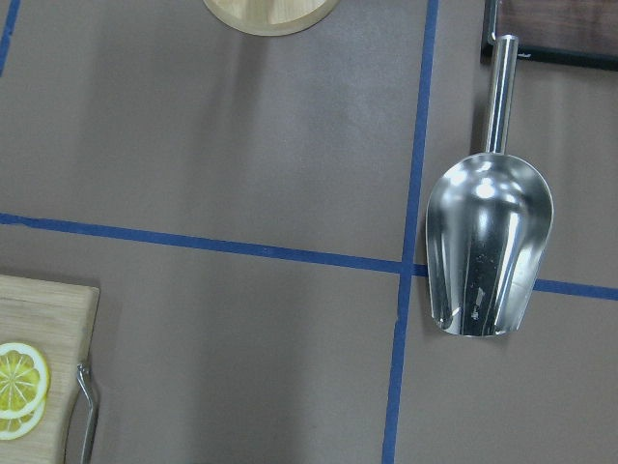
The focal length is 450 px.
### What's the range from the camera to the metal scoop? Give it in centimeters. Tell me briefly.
34.7 centimeters or so.

